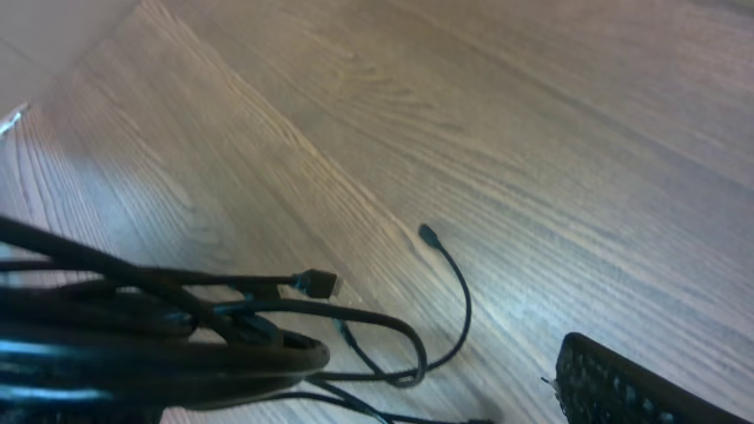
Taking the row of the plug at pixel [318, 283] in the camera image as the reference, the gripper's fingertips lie below it.
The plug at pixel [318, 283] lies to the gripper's left.
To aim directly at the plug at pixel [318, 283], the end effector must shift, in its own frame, down.
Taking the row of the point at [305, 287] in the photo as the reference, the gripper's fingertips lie below it.
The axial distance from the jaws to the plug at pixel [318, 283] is 26 cm.
